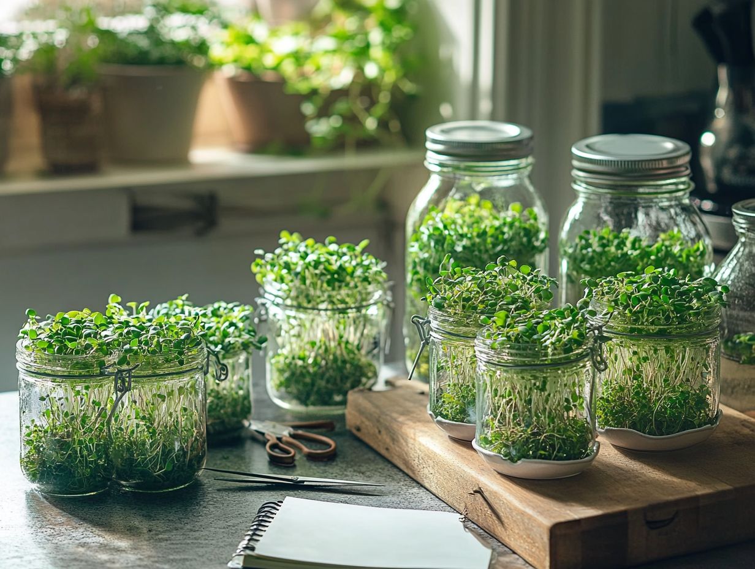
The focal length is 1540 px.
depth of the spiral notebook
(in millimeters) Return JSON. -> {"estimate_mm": 1035}
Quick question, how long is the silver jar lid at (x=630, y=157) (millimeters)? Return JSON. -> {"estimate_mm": 93}
